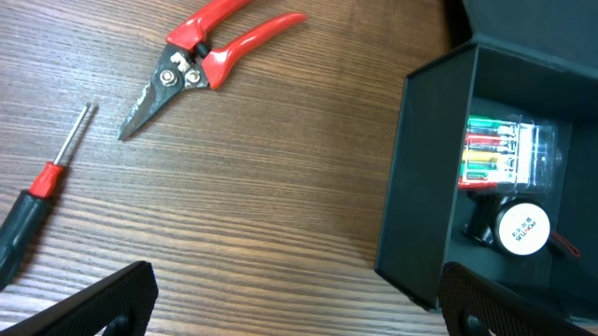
Q1. Please say distance from gripper finger tip until the pliers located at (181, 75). In cm, please. Just the number.
A1. 18.8

Q2. Which direction, left or right, aligns the end effector with the box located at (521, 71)?
A2. right

Q3. How far does the hand have to reach forward to get level with the box? In cm, please. Just the number.
A3. 16.2

